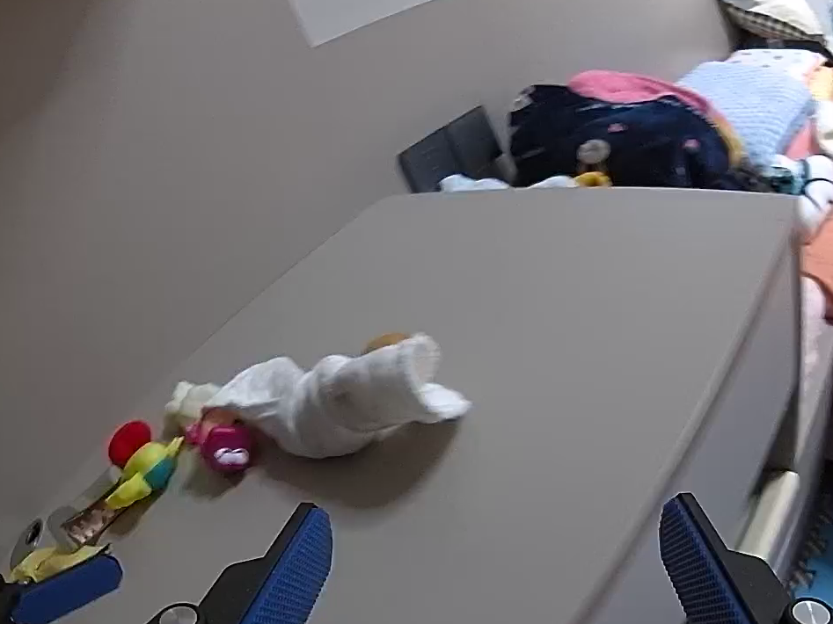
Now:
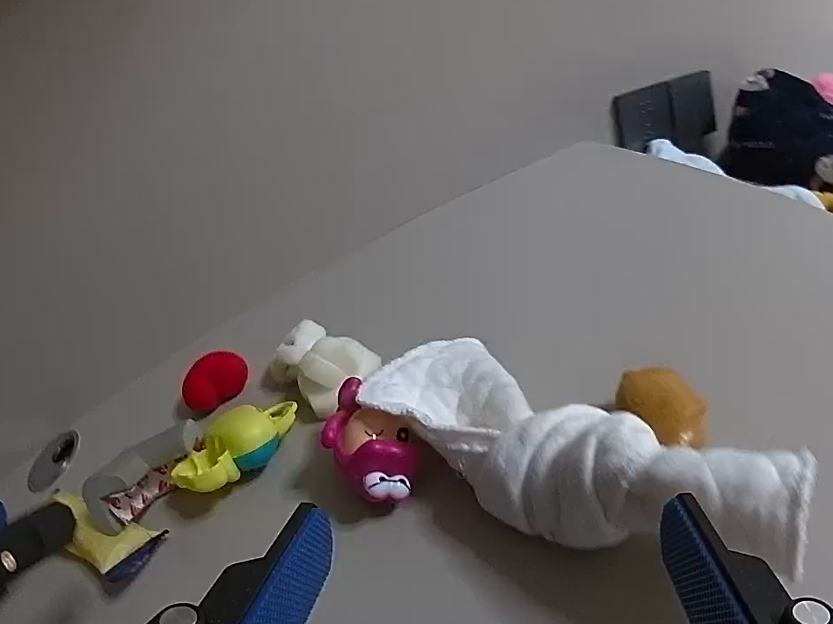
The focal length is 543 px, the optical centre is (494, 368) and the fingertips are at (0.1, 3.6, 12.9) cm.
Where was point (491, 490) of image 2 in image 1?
[283, 436]
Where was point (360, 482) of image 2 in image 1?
[214, 459]
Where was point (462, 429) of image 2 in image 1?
[260, 403]
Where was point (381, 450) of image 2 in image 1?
[220, 432]
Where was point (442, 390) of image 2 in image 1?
[260, 391]
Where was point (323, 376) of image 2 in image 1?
[193, 411]
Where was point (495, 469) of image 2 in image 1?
[281, 420]
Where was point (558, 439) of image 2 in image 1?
[304, 383]
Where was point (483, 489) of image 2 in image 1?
[281, 438]
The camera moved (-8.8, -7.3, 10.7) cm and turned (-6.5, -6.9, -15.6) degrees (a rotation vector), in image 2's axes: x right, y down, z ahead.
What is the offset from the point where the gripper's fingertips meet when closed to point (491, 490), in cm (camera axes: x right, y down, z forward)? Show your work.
Same point in image 1: (283, 436)
Lens distortion: small
Without the rotation = (283, 436) rotated by (6.5, 6.9, 15.6) degrees = (353, 325)
Shift in y = 325 - 490 = -165 px
Pixels from centre = 325 - 368 = -43 px
Depth = (focal length * move down - pixels from centre * move ahead) / shift = (543 * (-7.3) - (-43) * 10.7) / (-165) = (-3963.9 - (-460.1)) / (-165) = -3503.8 / (-165) = 21.2 cm
Right of the camera = (x - centre x) * depth / focal length = (491 - 494) * 21.2 / 543 = -0.1 cm
Down from the camera = (y - centre y) * depth / focal length = (490 - 368) * 21.2 / 543 = 4.8 cm
From the fingertips = (right, down, depth) - fingertips = (-0.1, 4.8, 21.2) - (0.1, 3.6, 12.9) = (-0.2, 1.2, 8.3) cm
Between the fingers? no
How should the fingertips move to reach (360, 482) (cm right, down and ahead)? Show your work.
Same point in image 1: (214, 459)
Lens distortion: large, but it mostly cancels out here
Without the rotation = (214, 459) rotated by (6.5, 6.9, 15.6) degrees = (288, 329)
Shift in y = 329 - 482 = -153 px
Pixels from centre = 329 - 368 = -39 px
Depth = (focal length * move down - pixels from centre * move ahead) / shift = (543 * (-7.3) - (-39) * 10.7) / (-153) = (-3963.9 - (-417.3)) / (-153) = -3546.6 / (-153) = 23.2 cm
Right of the camera ~ -6.0 cm
Down from the camera ~ 5.1 cm
From the fingertips = (right, down, depth) - fingertips = (-6.0, 5.1, 23.2) - (0.1, 3.6, 12.9) = (-6.1, 1.5, 10.3) cm
Between the fingers? no
